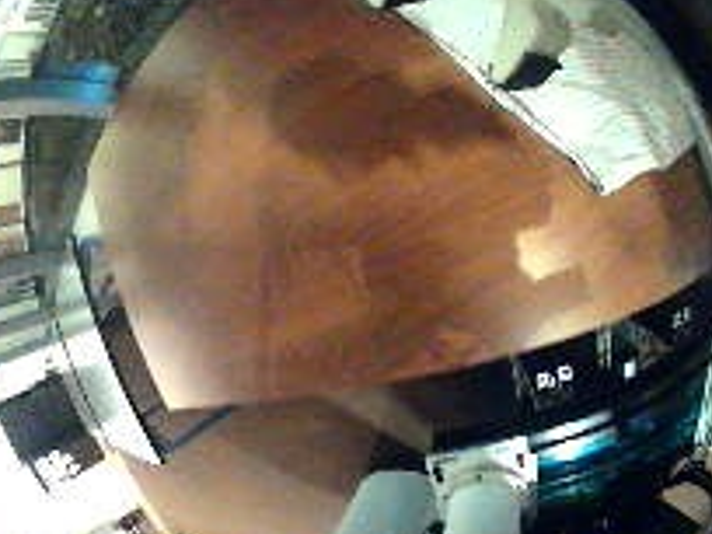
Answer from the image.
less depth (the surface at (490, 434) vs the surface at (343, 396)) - the surface at (490, 434)
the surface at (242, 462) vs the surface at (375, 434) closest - the surface at (375, 434)
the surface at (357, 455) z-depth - 106.4 cm
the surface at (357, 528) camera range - 63.9 cm
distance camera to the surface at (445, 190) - 21.3 cm
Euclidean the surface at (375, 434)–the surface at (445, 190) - 113.5 cm
